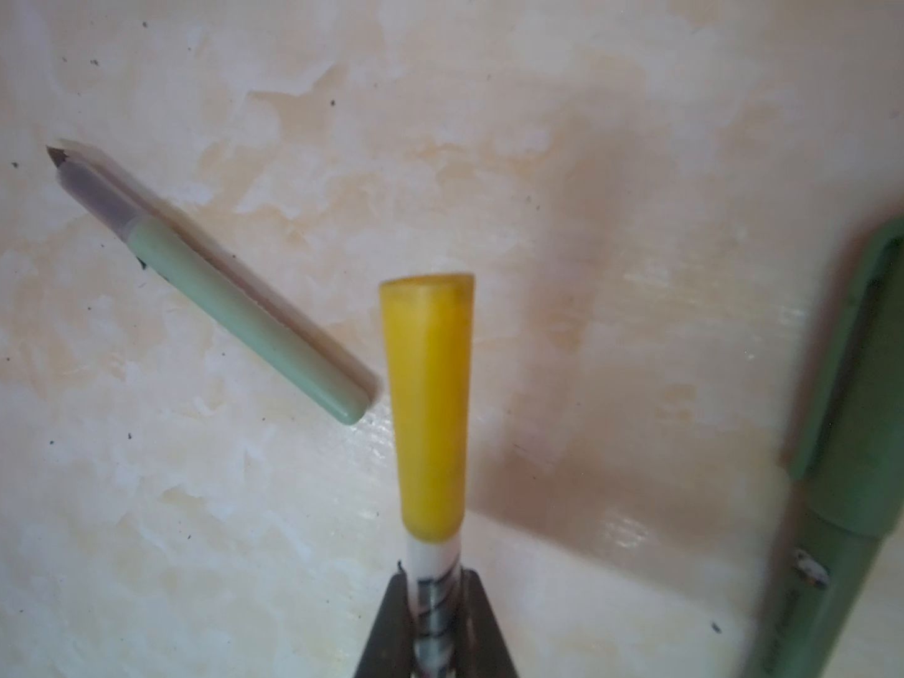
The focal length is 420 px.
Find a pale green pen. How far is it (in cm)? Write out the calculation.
Pixel: (162, 250)
Opposite edges: (50, 156), (361, 416)
Apparent size = √((361 - 50)² + (416 - 156)²) = 405 px
Physical size ≈ 12.2 cm
Depth = focal length · physical size / apparent size = 420 · 12.2 / 405 = 12.7 cm
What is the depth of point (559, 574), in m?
0.112
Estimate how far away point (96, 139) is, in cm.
12.7
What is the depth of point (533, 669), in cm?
12.1
